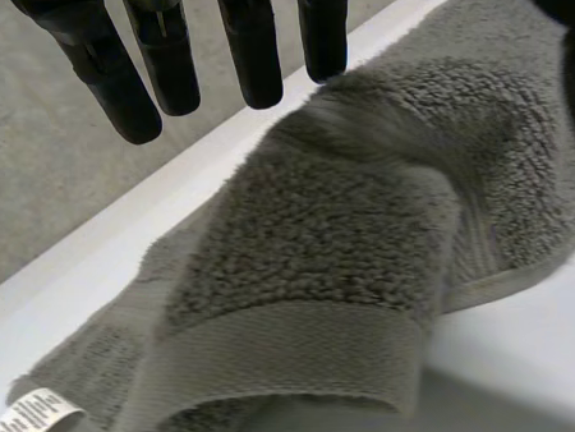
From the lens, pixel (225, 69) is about 0.729 m away.
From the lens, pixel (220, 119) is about 0.730 m away.
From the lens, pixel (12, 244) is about 0.611 m away.
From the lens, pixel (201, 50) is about 0.709 m away.
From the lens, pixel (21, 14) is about 0.600 m away.
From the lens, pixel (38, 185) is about 0.621 m away.
